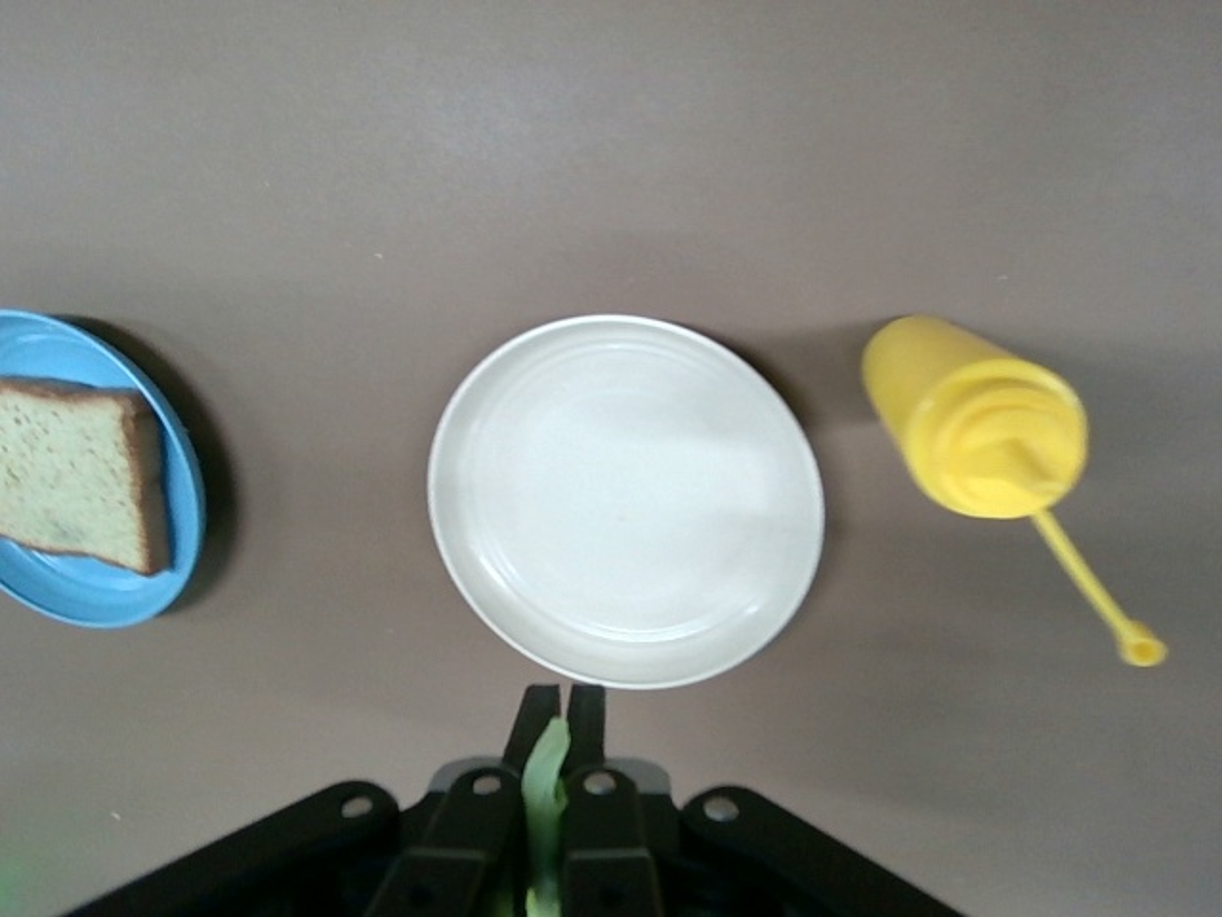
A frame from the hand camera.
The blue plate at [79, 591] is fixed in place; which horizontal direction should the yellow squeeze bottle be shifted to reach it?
left

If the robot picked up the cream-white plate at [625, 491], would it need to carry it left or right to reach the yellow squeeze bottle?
right

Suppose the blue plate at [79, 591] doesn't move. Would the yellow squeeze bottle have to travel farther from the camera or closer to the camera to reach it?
farther

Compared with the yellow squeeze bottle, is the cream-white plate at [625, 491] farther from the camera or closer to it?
farther

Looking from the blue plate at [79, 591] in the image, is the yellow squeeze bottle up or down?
up

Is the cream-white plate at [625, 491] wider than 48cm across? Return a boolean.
false

